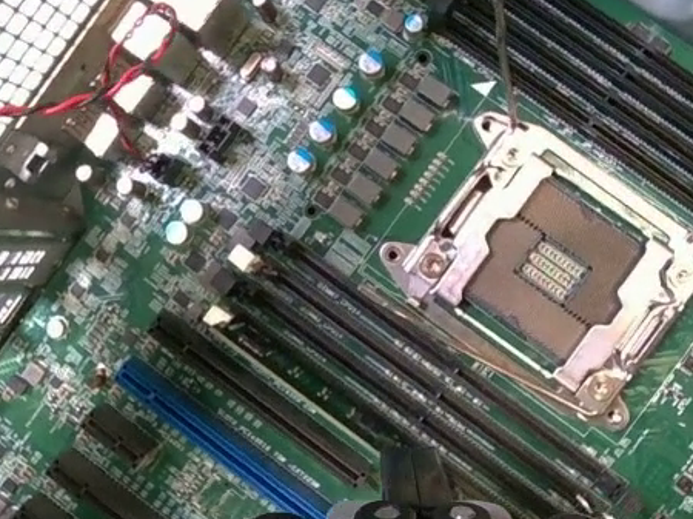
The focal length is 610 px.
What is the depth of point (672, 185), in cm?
20.4
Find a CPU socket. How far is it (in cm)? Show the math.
Pixel: (545, 251)
Edges: (453, 199), (654, 347)
Apparent size = sqrt((654 - 453)**2 + (347 - 199)**2) = 250 px
True size ~ 8.4 cm
Distance from the camera = focal length * true size / apparent size = 610 * 8.4 / 250 = 20.5 cm
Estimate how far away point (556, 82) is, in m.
0.211
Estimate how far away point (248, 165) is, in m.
0.217
